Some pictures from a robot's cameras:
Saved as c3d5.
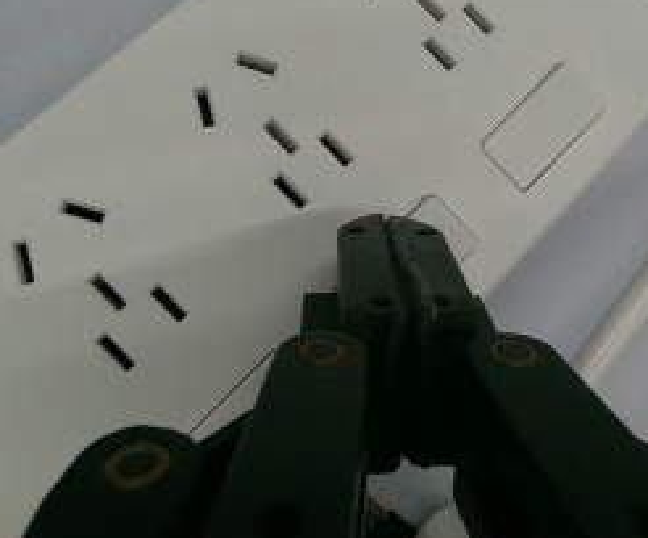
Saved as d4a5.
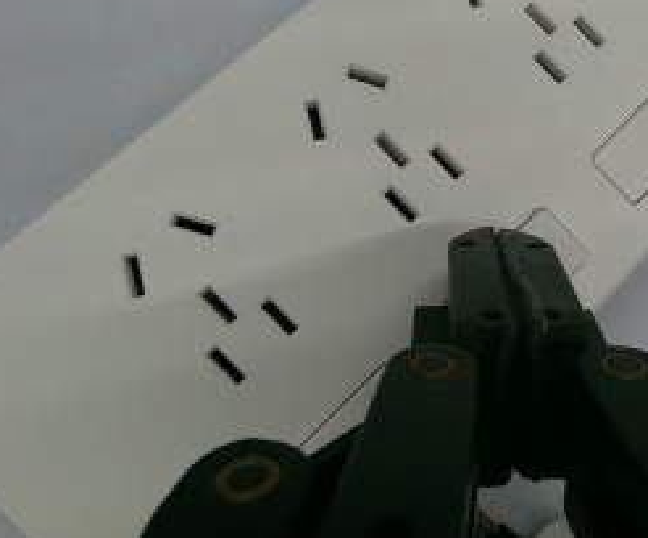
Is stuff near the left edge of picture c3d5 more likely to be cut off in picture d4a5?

no

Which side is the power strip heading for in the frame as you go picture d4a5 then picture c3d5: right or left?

left

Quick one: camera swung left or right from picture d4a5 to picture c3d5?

right

